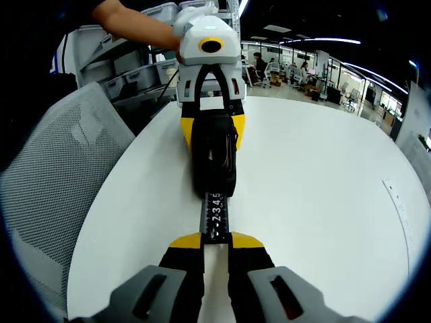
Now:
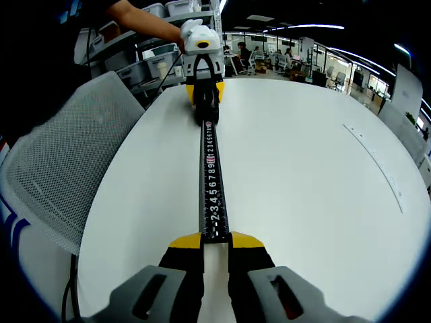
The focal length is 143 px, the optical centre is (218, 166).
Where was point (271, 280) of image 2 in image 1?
on the gripper
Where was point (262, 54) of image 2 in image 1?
[277, 66]
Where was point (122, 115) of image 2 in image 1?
[103, 146]
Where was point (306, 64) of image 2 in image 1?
[321, 80]
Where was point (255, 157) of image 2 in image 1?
hidden
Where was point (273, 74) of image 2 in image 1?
[288, 87]
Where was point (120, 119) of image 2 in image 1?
[99, 152]
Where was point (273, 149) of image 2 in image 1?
[309, 257]
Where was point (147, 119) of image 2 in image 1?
[132, 156]
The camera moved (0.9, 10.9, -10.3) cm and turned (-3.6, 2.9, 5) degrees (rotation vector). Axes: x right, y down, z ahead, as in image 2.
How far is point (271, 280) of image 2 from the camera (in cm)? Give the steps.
In image 1: it moves with the camera, so can't triangulate
Depth ≈ 4.7 cm
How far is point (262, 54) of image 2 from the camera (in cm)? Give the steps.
In image 1: (277, 66)
Lens distortion: too large to triangulate
Depth ≈ 384.0 cm
